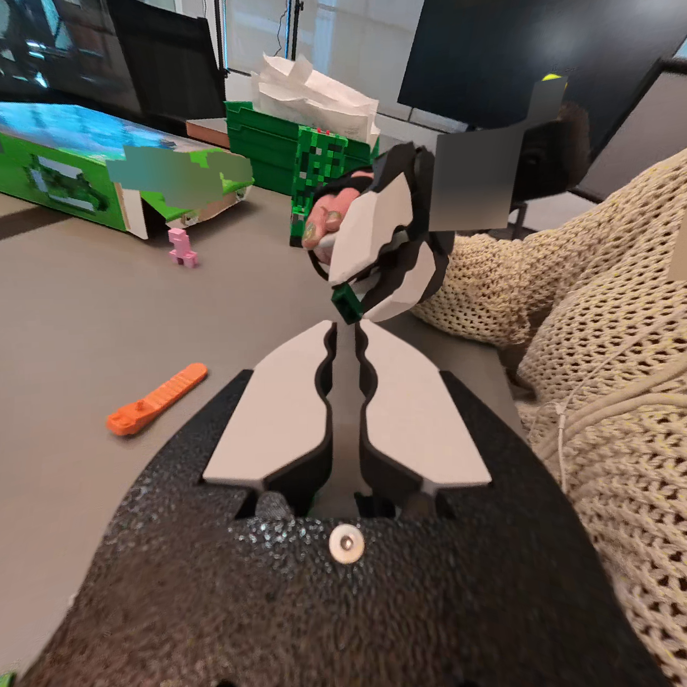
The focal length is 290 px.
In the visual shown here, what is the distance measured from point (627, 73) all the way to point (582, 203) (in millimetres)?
1150

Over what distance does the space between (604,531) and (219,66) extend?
2.06 metres

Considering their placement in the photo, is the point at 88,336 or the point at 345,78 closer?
the point at 88,336

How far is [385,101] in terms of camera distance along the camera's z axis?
3238 mm

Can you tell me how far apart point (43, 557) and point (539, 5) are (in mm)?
3106

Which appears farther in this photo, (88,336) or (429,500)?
(88,336)

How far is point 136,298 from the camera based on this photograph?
0.937 feet

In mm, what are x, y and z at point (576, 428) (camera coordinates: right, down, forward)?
(169, 62, 209)

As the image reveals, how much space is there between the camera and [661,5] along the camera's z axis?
1.69 meters

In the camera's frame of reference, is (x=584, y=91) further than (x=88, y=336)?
Yes

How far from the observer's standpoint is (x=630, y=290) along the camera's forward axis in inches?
8.81

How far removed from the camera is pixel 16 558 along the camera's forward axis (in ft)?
0.45

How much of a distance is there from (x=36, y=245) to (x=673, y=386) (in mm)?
560

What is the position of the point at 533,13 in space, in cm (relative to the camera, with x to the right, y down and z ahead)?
(120.9, -209.8, 183.2)

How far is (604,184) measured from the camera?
0.82 meters

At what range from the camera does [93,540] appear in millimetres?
148

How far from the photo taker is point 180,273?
1.085 feet

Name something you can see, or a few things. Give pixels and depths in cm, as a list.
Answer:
- orange brick separator (157,400): 20.6 cm
- green set box (67,174): 33.4 cm
- counter (93,316): 25.7 cm
